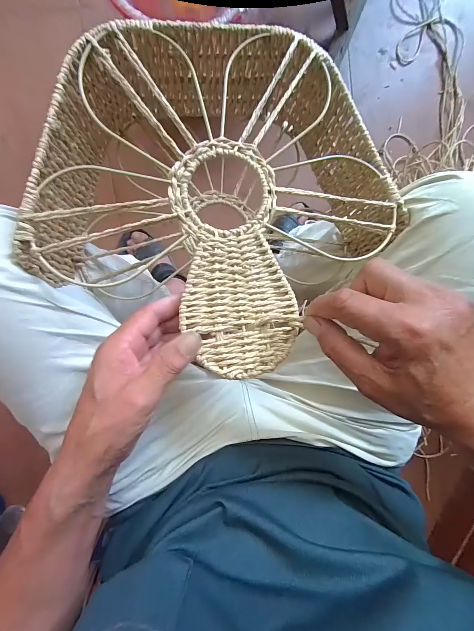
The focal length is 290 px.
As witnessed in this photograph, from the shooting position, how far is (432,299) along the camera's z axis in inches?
7.69

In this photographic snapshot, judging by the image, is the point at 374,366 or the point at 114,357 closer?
the point at 374,366

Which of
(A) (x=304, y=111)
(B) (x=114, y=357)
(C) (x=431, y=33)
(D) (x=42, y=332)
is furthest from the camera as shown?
(C) (x=431, y=33)

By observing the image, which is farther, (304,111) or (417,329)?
(304,111)

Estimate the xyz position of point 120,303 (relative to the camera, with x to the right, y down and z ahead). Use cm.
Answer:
(-16.3, -1.7, 41.3)

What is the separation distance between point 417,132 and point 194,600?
957 mm

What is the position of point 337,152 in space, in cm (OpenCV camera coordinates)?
(12.2, -19.8, 35.5)

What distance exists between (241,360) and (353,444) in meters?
0.19

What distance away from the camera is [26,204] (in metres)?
0.25

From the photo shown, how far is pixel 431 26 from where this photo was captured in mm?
689

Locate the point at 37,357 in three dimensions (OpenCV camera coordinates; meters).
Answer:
(-0.186, 0.039, 0.274)

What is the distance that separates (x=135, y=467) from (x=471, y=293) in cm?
39.4

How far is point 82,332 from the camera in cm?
29.5

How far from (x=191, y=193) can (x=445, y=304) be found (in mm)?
315

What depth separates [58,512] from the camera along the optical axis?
0.22 metres

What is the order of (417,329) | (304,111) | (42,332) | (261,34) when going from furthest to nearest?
(304,111), (261,34), (42,332), (417,329)

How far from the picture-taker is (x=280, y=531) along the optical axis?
0.778 ft

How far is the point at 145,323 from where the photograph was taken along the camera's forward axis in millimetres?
265

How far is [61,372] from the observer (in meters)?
0.29

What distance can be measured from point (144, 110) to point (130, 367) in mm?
242

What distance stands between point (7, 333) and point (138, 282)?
223 millimetres

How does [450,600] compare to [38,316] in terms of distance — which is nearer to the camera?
[450,600]

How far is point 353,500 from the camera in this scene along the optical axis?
0.938ft
